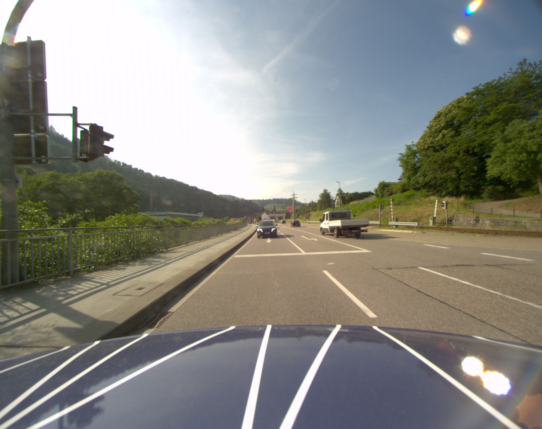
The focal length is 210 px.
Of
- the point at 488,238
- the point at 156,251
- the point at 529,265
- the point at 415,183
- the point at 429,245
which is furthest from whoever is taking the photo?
the point at 415,183

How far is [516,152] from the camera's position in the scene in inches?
851

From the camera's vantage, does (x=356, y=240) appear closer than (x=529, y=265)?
No

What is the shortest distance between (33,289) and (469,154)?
138ft

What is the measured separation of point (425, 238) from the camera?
46.3 ft

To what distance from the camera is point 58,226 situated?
6.55 metres

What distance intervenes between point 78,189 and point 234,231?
7528 cm

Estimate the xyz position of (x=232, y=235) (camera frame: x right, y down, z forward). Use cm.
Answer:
(-416, 228, 2217)

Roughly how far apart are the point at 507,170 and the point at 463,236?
14.3 m

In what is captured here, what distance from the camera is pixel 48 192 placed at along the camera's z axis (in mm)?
64986

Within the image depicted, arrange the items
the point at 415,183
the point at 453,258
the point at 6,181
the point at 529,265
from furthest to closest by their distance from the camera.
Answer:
the point at 415,183, the point at 453,258, the point at 529,265, the point at 6,181

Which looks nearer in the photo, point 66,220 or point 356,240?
point 66,220

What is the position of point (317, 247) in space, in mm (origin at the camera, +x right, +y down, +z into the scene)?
(2731, 1954, 12132)

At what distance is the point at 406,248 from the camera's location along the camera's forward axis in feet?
34.0

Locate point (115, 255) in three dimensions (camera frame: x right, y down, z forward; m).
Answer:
(-5.48, 1.44, 7.15)

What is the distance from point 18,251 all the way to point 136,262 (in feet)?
12.3

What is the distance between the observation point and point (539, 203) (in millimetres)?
21396

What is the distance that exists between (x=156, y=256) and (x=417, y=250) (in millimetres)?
12082

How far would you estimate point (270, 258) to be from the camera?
30.0ft

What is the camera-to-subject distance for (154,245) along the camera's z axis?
9000mm

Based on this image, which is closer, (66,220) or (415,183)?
(66,220)

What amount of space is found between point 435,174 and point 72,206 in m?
102

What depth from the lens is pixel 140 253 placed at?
315 inches
